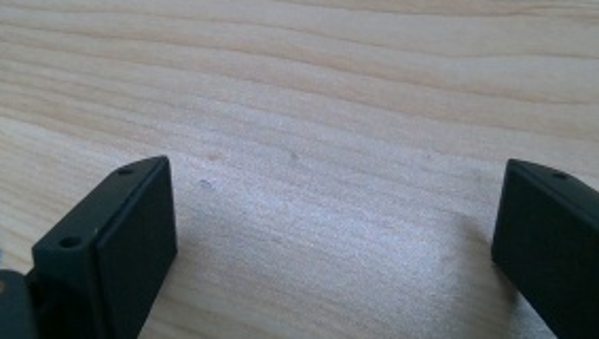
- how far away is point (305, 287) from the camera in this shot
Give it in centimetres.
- roughly 9.7 centimetres
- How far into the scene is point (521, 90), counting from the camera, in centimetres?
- roughly 12.3 centimetres
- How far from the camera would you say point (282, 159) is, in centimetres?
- roughly 11.2 centimetres
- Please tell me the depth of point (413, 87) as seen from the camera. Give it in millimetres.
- roughly 123 millimetres
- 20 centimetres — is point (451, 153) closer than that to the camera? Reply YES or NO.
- YES
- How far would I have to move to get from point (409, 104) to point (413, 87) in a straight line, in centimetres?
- roughly 0.6 centimetres
